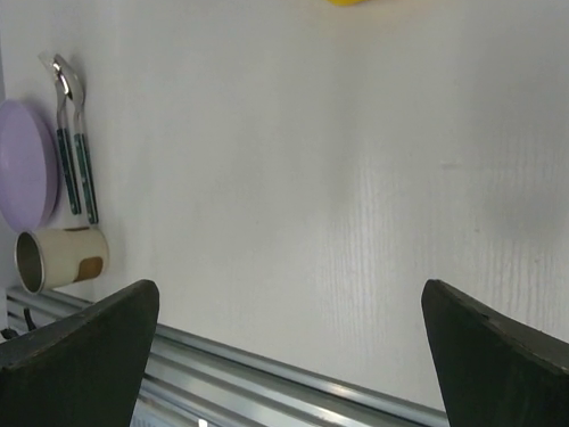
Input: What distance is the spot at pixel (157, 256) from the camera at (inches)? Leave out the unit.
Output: 20
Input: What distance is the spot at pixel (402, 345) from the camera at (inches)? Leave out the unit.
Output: 13
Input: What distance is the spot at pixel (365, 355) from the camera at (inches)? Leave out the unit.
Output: 13
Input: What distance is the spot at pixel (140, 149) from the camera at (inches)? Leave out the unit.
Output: 20
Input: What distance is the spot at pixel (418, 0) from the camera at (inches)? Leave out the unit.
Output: 11
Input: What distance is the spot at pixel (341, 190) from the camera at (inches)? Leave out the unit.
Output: 13
